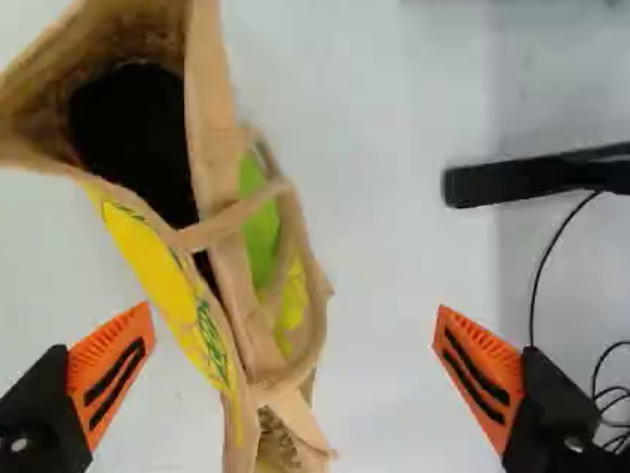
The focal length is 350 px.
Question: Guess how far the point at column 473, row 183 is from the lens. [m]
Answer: 0.593

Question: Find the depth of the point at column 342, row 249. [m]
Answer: 0.588

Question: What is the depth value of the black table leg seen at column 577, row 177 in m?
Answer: 0.582

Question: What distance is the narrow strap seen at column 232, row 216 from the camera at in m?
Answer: 0.248

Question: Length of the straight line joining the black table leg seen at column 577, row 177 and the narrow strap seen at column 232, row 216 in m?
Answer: 0.581

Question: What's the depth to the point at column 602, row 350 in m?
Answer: 0.804

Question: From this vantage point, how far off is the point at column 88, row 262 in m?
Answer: 0.481

